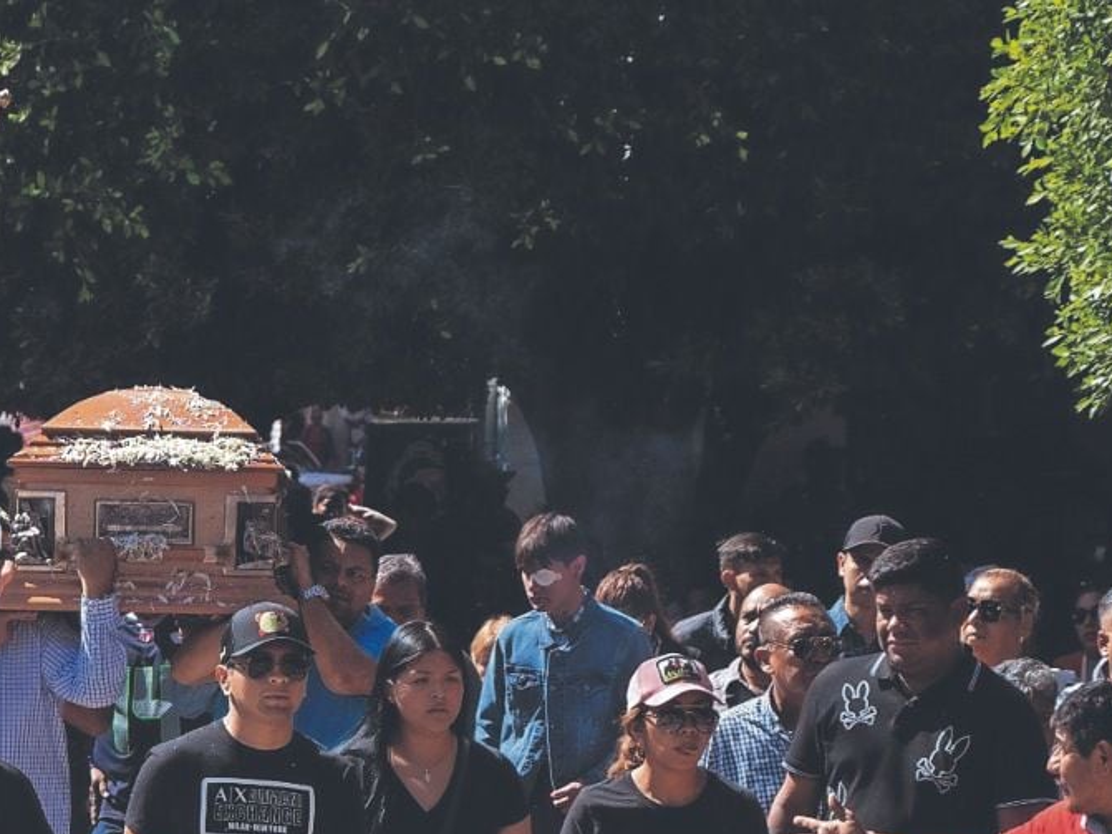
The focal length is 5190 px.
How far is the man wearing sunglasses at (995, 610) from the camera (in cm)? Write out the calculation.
Opposite edges: (995, 565), (995, 667)
Actual span ≈ 32.4 cm
Apparent span = 667 - 565 = 102 px
Distance from the camera = focal length · actual span / apparent span = 5190 · 32.4 / 102 = 1648.6 cm
